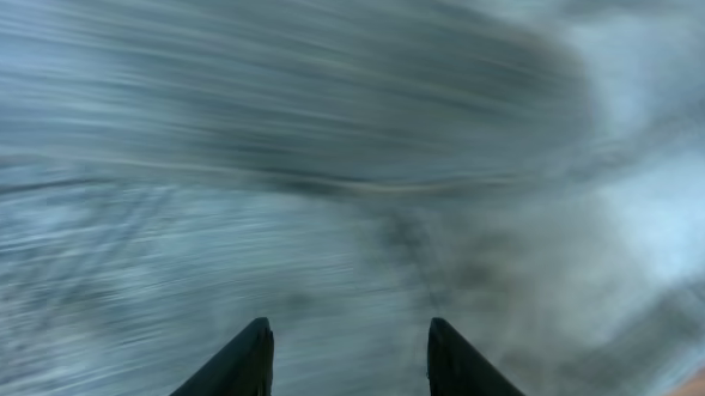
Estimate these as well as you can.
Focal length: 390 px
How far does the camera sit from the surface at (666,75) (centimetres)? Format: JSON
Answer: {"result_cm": 20.1}
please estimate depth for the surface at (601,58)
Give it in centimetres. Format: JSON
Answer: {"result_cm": 16.9}
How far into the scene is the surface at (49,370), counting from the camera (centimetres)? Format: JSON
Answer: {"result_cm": 11.6}
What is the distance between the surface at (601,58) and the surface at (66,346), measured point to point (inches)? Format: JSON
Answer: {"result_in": 9.0}
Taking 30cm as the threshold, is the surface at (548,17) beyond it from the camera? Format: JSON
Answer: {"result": false}
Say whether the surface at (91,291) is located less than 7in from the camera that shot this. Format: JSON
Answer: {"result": true}
